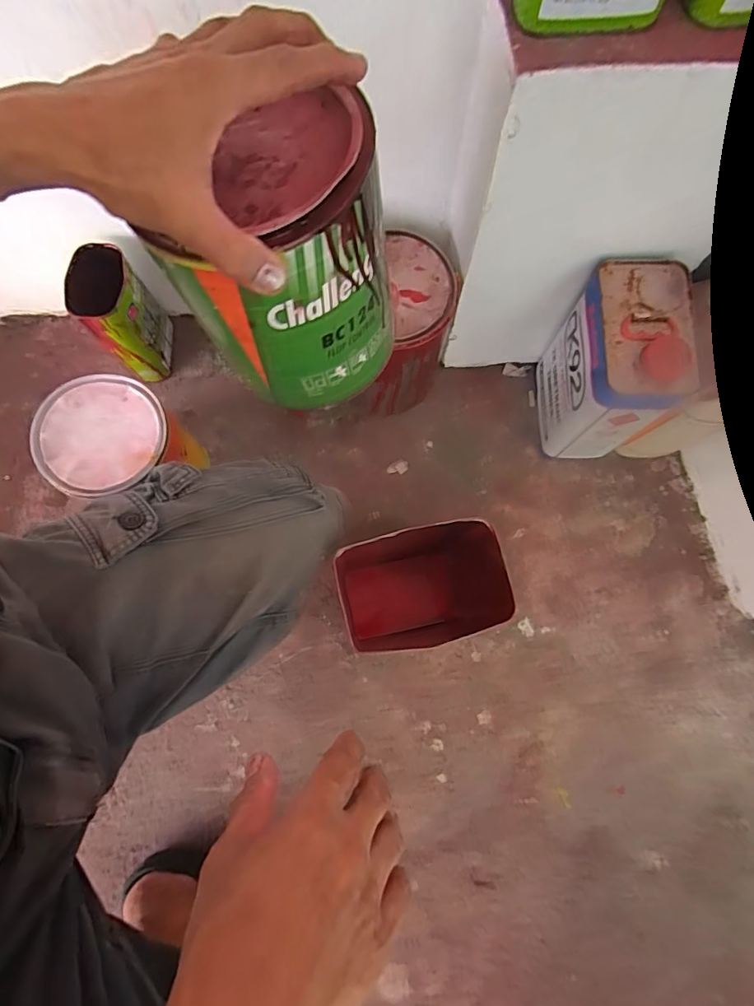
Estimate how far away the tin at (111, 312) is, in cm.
69.6
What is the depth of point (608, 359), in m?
0.587
